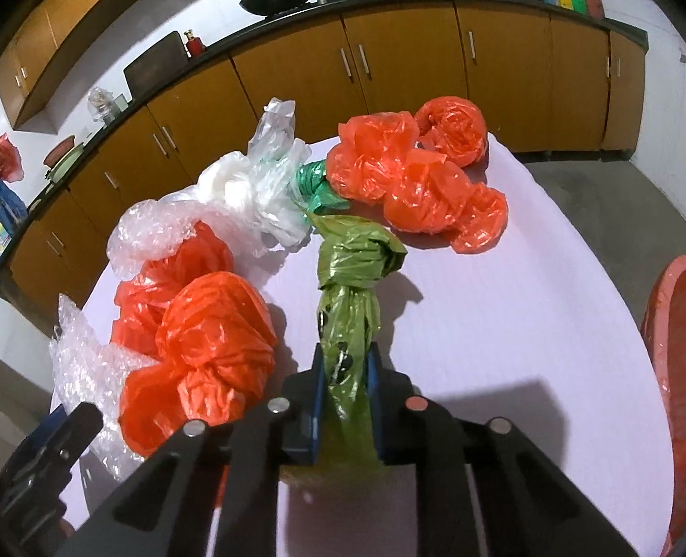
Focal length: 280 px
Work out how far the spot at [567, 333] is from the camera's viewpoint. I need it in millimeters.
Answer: Its depth is about 108 millimeters.
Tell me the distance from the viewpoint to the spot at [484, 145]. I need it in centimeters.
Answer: Roughly 17.7 centimeters from the viewpoint.
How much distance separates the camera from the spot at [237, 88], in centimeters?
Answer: 73.2 centimeters from the camera.
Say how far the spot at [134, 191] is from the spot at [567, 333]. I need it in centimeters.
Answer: It comes to 146.7 centimeters.
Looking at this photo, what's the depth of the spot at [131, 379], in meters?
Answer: Somewhere near 0.083 meters.
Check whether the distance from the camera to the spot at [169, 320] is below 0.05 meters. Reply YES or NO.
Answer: NO
